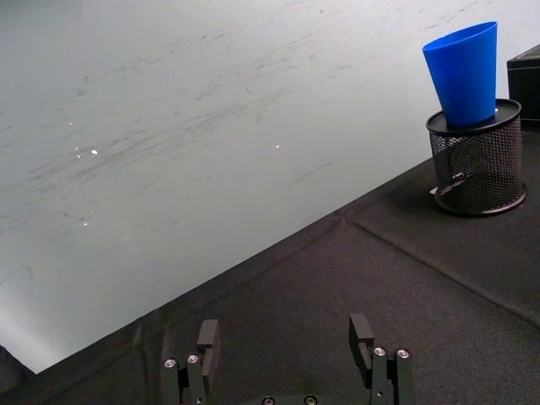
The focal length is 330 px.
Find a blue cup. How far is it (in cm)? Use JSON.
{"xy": [460, 58], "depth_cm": 29.8}
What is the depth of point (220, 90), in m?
0.633
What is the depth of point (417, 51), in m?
0.733
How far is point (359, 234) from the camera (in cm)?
40.1
